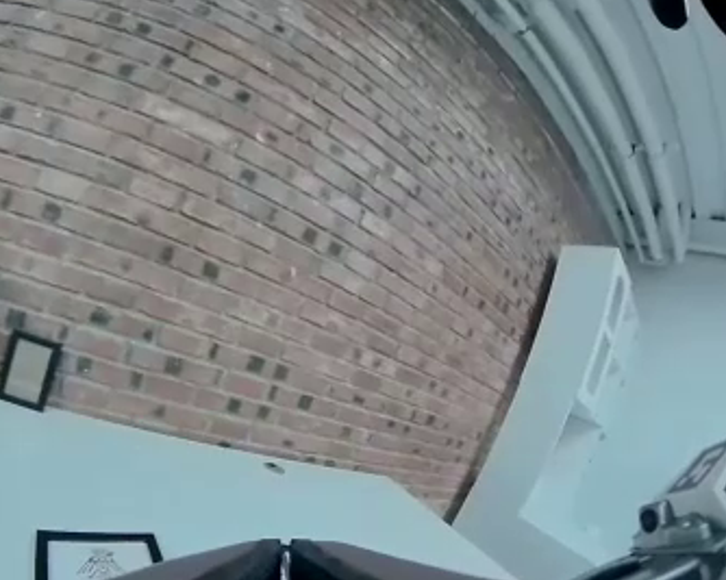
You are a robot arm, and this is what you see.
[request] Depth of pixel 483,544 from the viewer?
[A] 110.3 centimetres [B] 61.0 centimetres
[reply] A
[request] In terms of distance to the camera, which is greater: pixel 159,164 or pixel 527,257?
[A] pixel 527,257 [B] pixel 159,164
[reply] A
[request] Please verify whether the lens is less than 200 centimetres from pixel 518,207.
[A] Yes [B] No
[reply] A
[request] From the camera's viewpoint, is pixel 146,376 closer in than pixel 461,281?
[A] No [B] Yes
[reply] B
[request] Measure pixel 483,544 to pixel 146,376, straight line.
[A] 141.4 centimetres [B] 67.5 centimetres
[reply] A
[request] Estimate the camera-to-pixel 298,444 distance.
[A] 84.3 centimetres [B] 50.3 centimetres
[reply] A
